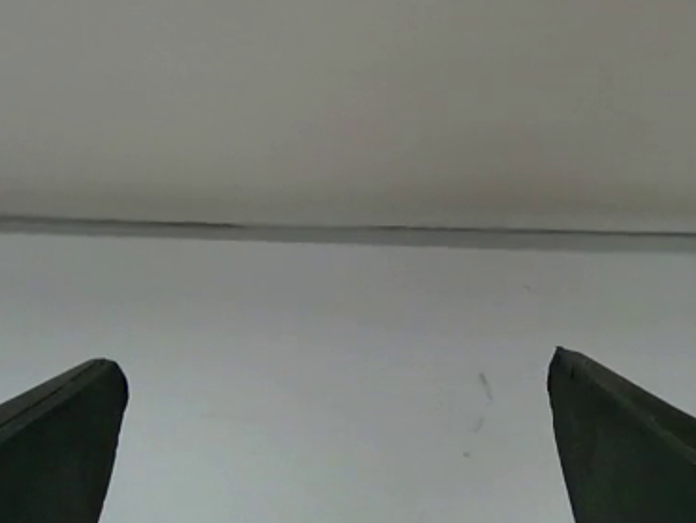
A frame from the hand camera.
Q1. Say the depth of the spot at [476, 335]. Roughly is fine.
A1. 50 centimetres

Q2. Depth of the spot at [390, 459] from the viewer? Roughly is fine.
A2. 45 centimetres

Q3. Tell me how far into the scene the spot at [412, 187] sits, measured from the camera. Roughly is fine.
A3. 57 centimetres

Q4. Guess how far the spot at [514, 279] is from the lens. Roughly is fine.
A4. 52 centimetres

